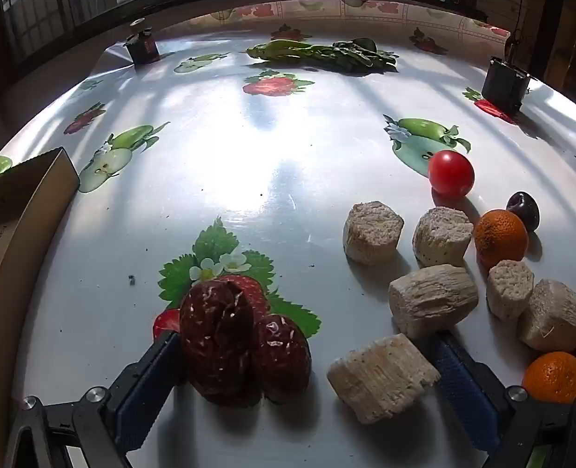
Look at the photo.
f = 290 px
Distance, the small dark jar seen at (143,43) to the pale sugarcane chunk seen at (380,376)?
Options: 0.853 meters | 0.599 meters
Answer: 0.599 meters
Find the distance between the surface at (468,258) and the camera.
Options: 0.314 meters | 0.501 meters | 0.197 meters | 0.123 meters
Answer: 0.123 meters
Tell me how far into the scene the dark plum seen at (523,210) sits, measured from the camera.
Options: 0.734 meters | 0.403 meters | 0.122 meters | 0.222 meters
Answer: 0.122 meters
From the camera, how far is the fruit-print tablecloth seen at (261,158)?
Options: 0.180 meters | 0.051 meters | 0.336 meters | 0.096 meters
Answer: 0.180 meters
how far away is the red cherry tomato seen at (450,173) from the camera in this shot
Options: 0.253 meters | 0.136 meters
Answer: 0.136 meters
